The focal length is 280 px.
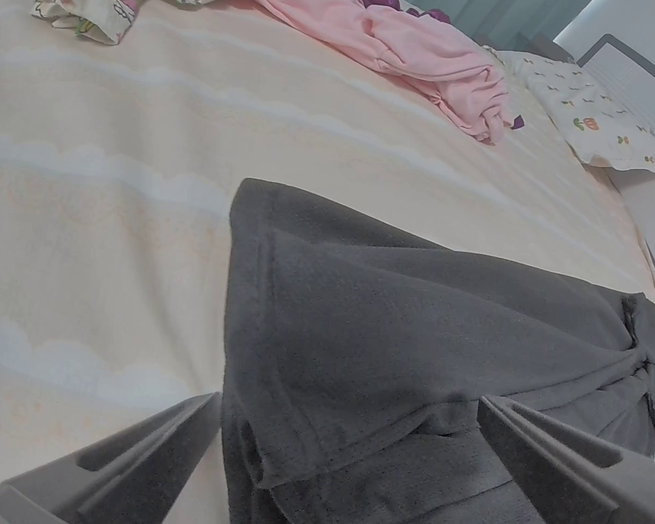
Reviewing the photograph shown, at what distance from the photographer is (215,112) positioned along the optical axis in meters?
0.136

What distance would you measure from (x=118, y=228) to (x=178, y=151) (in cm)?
4.7

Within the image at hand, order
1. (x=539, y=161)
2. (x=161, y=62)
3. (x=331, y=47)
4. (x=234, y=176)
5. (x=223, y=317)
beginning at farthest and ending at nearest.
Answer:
(x=539, y=161)
(x=331, y=47)
(x=161, y=62)
(x=234, y=176)
(x=223, y=317)

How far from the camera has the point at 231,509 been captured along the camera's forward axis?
0.066 meters

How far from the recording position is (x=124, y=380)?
7.2 centimetres

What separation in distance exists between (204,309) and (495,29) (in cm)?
177.8

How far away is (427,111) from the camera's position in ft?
0.782

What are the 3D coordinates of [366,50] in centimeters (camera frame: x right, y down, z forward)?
(3.3, -19.7, 22.1)

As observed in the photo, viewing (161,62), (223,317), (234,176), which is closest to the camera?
(223,317)

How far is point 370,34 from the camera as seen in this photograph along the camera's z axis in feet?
0.731

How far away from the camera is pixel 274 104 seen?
157 mm

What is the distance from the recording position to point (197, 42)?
164 millimetres

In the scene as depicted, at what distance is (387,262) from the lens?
11.3 centimetres

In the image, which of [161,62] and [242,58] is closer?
[161,62]

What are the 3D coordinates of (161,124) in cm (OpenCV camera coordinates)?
(-8.3, -6.7, 11.9)

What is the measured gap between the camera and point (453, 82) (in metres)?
0.240

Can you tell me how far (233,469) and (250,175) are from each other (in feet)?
0.381

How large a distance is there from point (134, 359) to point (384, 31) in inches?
11.82

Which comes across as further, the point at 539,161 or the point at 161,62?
the point at 539,161

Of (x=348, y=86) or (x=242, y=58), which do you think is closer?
(x=242, y=58)

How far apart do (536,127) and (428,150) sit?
0.487 metres

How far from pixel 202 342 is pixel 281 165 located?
0.090 metres

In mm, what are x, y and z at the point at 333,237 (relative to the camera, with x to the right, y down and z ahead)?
(2, -10, 112)
